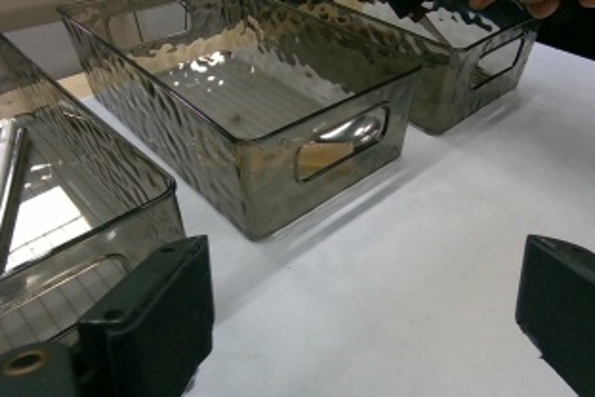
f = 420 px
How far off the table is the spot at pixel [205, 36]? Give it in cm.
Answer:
2.3 cm
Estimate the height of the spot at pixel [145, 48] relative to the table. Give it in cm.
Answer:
2.6 cm
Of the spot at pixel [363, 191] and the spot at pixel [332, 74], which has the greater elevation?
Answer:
the spot at pixel [332, 74]
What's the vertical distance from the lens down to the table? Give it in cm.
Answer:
19.8 cm
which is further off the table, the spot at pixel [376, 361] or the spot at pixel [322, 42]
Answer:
the spot at pixel [322, 42]
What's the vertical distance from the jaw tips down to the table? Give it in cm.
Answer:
11.2 cm
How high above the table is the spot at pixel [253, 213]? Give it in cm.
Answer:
2.6 cm
